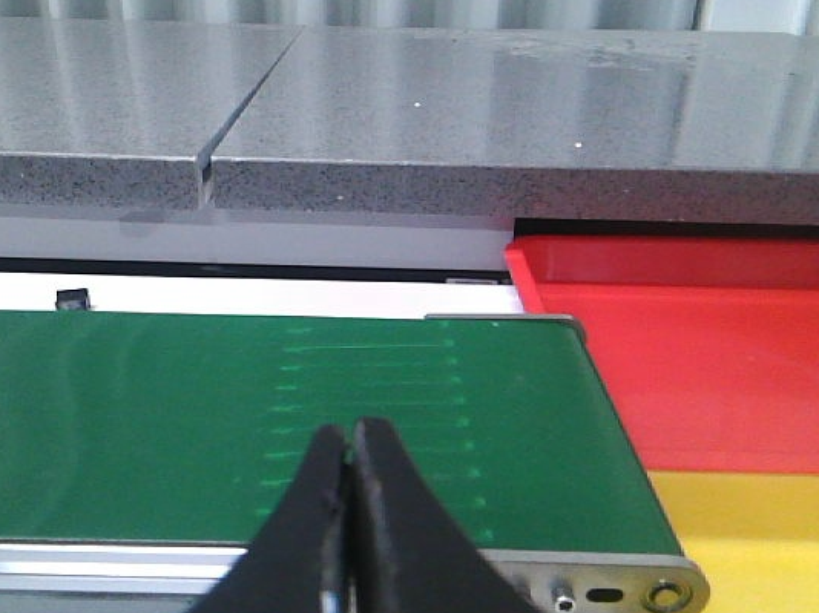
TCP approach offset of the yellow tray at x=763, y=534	6.9 inches
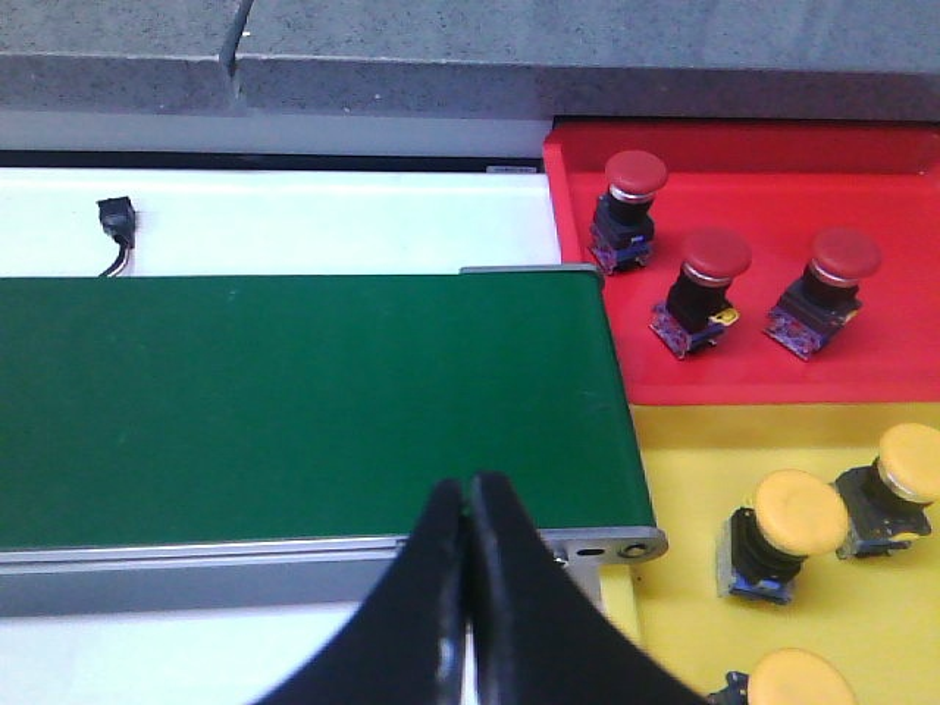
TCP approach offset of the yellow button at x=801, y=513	6.2 inches
